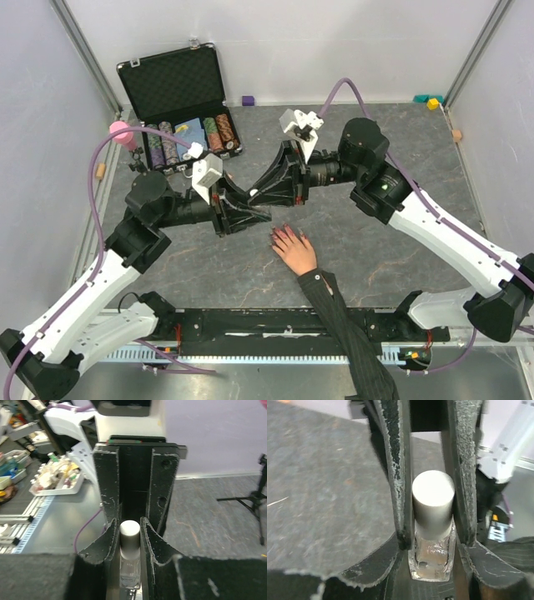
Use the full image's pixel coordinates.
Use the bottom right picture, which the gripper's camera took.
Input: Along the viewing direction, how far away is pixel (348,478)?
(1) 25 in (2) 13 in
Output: 1
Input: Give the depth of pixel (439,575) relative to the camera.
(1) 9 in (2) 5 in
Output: 2
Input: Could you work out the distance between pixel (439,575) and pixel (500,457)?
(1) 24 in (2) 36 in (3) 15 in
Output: 3
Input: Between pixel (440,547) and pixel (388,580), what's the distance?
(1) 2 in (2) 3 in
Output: 1
